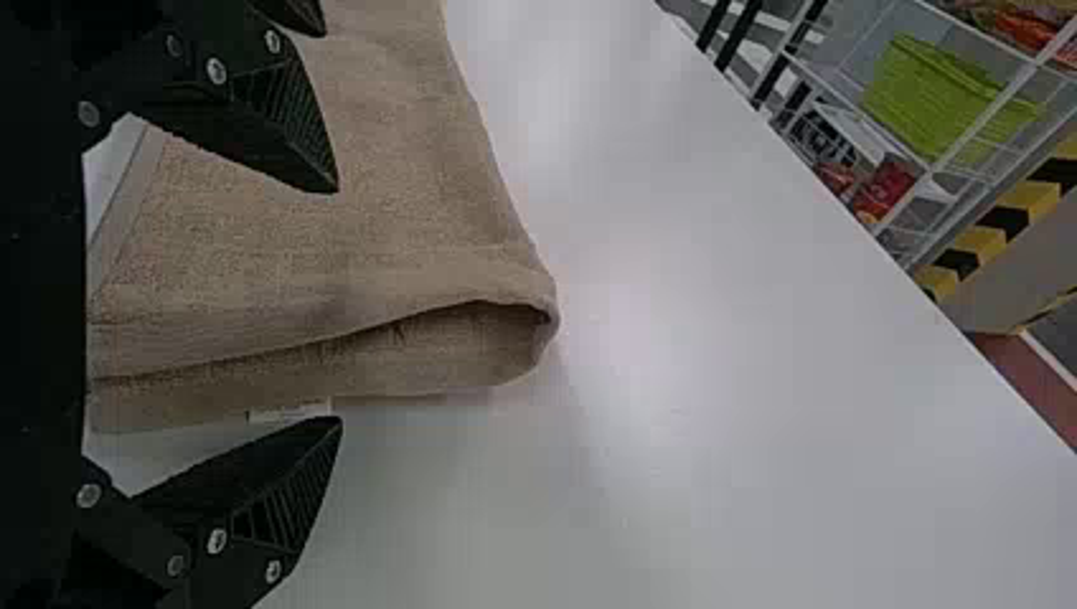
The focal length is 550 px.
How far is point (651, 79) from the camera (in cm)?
60.0
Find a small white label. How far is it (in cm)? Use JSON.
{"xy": [255, 414], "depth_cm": 19.4}
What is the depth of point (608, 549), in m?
0.213
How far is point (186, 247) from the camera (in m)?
0.211
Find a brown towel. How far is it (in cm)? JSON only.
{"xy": [283, 298], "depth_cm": 20.2}
